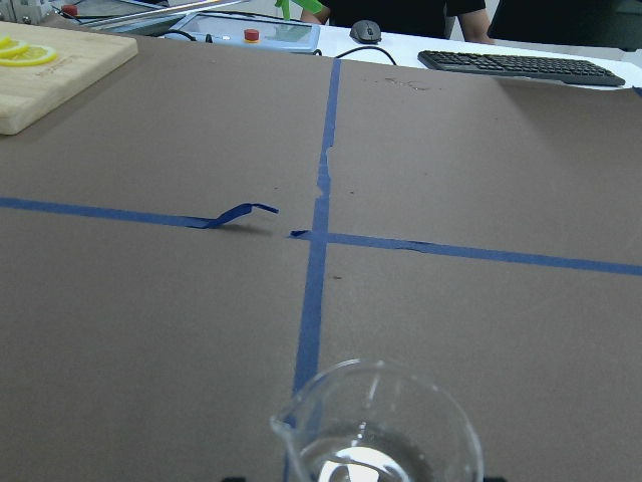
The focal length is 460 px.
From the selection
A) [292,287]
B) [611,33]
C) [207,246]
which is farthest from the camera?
[611,33]

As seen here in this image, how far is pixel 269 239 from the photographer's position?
0.923 feet

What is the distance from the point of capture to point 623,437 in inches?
7.70

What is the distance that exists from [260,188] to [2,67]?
0.930 ft

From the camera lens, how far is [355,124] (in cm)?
44.3

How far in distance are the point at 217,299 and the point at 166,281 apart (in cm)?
3.0

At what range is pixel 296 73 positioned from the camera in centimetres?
54.4

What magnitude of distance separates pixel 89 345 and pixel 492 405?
0.586ft

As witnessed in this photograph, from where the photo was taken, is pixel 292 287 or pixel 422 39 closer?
pixel 292 287

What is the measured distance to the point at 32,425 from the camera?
0.17 m

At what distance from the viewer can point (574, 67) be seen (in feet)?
3.49

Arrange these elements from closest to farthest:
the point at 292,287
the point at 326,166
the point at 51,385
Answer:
the point at 51,385 → the point at 292,287 → the point at 326,166

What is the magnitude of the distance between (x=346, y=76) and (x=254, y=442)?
0.47 metres

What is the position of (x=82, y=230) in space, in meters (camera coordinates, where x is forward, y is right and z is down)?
(0.270, -0.139, -0.005)

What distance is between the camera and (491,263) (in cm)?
28.6

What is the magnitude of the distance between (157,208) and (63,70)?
229mm

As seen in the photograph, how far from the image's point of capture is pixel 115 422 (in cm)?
17.8

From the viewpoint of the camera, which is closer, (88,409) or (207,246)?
(88,409)

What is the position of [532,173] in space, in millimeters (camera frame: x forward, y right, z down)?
(395, 179, -56)

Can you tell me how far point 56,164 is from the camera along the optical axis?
32.7cm

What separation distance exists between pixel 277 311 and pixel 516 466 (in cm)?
12.3

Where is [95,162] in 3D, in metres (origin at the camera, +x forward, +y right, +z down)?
(0.335, -0.164, -0.056)

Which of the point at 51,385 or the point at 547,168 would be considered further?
the point at 547,168
